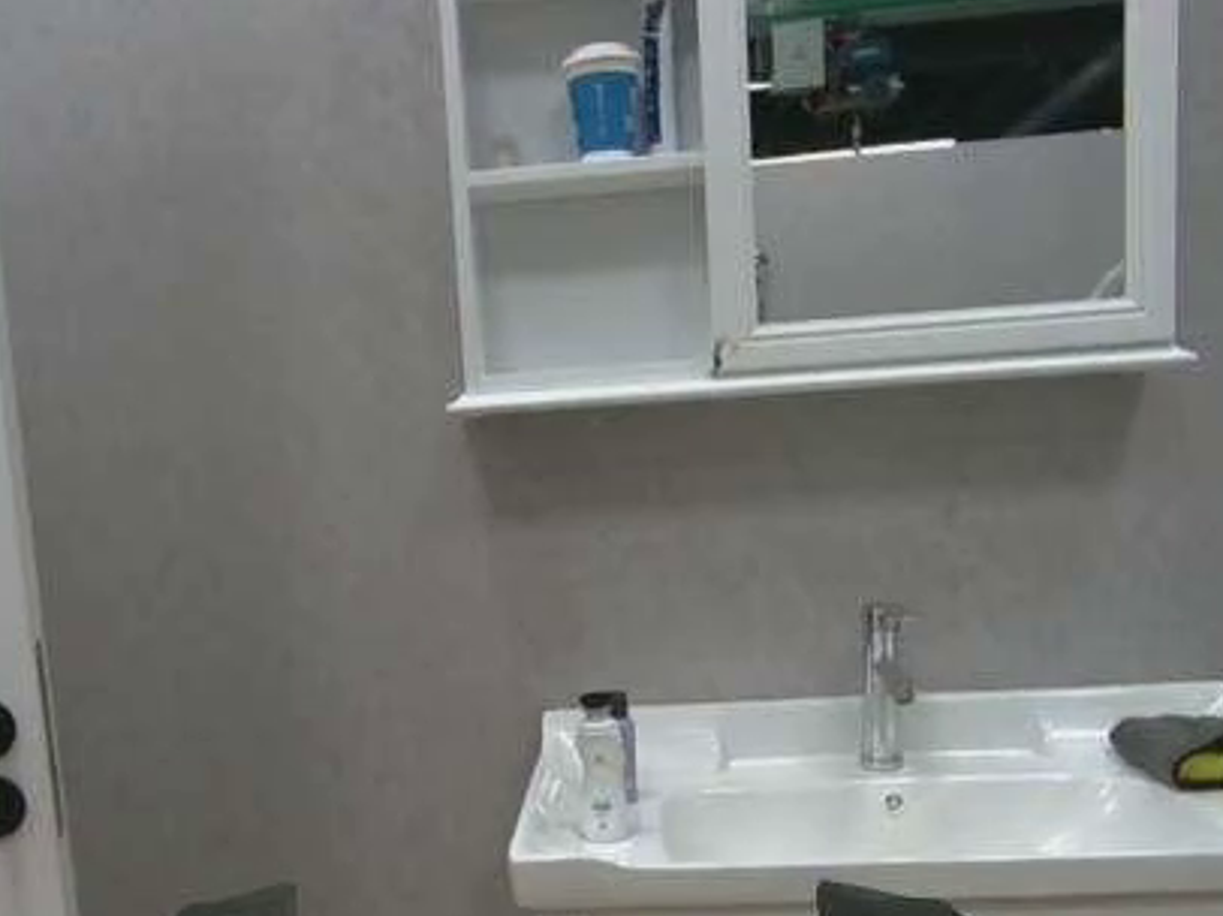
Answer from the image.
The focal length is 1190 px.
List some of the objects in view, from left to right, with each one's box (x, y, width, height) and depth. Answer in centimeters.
1. blue paper cup: [563, 42, 79, 118], 122.8 cm
2. white bottle: [575, 711, 58, 133], 110.6 cm
3. silver faucet: [859, 603, 57, 168], 129.6 cm

